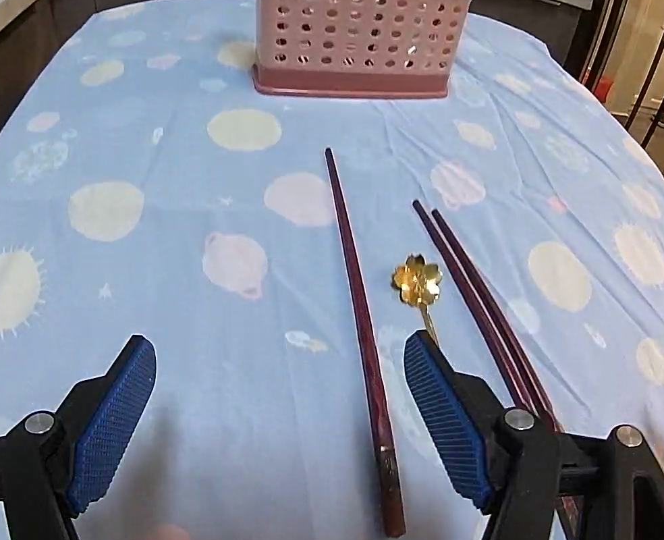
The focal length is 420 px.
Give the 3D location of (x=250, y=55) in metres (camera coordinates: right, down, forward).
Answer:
(-0.077, -0.210, 0.364)

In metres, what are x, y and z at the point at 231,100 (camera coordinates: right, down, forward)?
(-0.080, -0.137, 0.309)

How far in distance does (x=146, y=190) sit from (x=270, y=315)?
0.116m

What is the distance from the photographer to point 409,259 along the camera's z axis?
0.221 metres

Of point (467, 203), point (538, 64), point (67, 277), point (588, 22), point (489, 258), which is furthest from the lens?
point (588, 22)

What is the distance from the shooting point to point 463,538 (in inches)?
5.68

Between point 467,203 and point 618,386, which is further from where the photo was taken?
point 467,203

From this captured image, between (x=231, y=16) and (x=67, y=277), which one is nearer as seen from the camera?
(x=67, y=277)

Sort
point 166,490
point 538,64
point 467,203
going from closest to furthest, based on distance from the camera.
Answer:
1. point 166,490
2. point 467,203
3. point 538,64

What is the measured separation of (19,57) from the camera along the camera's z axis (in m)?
0.462

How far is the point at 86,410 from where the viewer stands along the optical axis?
74 mm

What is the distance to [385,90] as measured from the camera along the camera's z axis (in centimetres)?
34.3

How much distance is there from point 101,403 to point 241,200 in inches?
7.06

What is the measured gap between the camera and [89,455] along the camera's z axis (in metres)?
0.066

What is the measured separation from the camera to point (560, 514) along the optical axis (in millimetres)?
149

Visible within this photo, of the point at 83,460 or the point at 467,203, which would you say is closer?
the point at 83,460

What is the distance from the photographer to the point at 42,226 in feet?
0.676

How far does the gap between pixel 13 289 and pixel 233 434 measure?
0.145 m

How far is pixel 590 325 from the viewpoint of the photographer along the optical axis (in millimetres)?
222

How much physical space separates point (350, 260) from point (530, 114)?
286 mm

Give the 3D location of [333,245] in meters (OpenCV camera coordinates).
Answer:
(0.001, -0.014, 0.232)

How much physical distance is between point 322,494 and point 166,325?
0.347ft

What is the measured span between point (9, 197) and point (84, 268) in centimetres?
9.8
